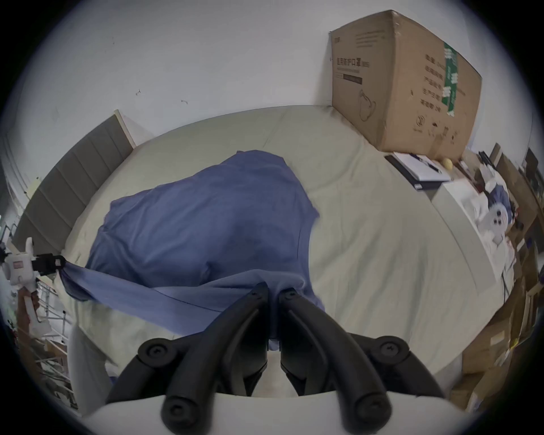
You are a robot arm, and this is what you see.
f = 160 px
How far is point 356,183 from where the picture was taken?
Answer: About 34.2 centimeters.
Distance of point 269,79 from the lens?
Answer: About 71.4 centimeters.
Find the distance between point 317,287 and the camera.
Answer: About 21.8 centimeters.
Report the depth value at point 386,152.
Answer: About 43.2 centimeters.
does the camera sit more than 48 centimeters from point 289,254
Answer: No.
